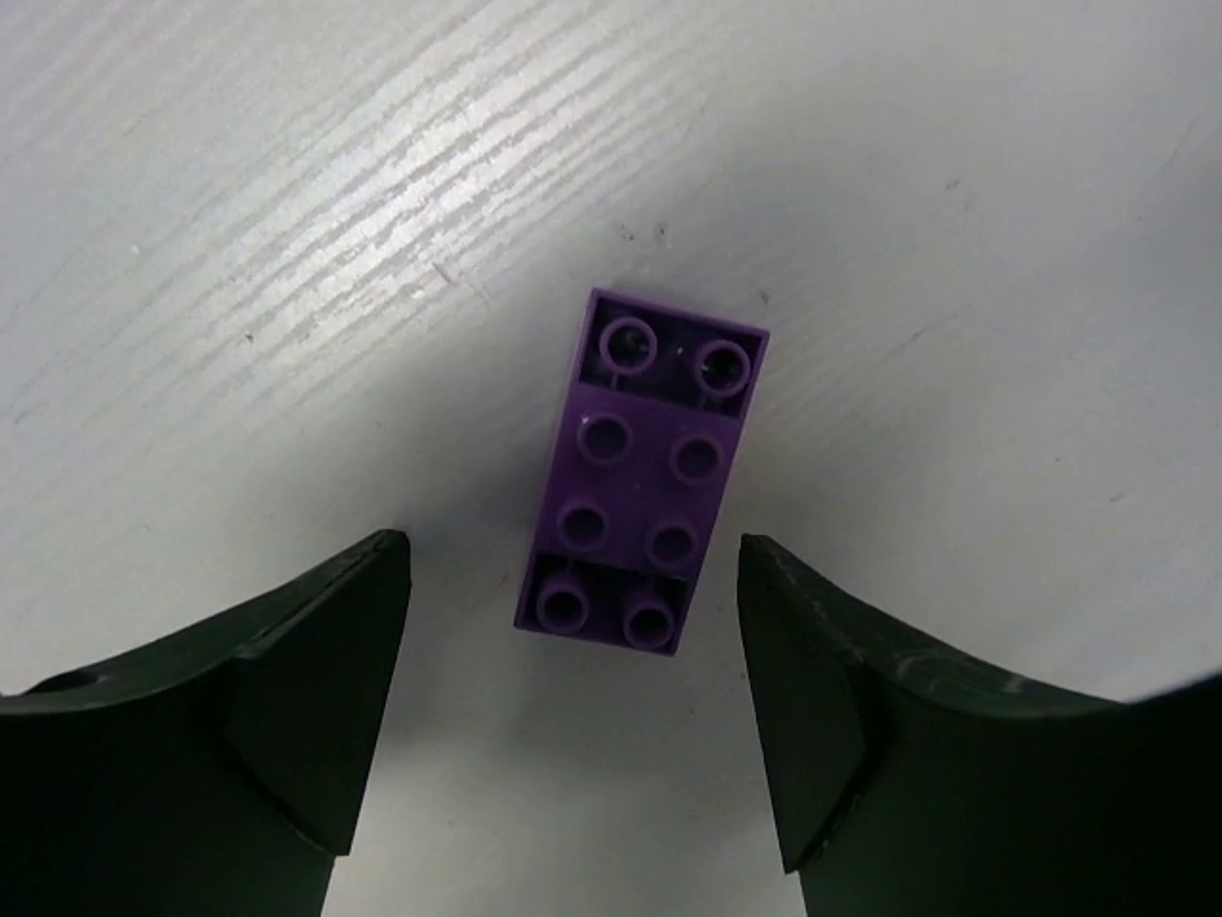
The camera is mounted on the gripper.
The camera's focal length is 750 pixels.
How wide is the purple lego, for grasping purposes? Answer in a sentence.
The physical width of the purple lego comes out to 3.0 centimeters.

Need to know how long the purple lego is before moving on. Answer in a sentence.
Measured end to end, the purple lego is approximately 6.1 centimeters.

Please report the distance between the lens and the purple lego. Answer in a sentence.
Looking through the camera, the purple lego is about 13.1 centimeters away.

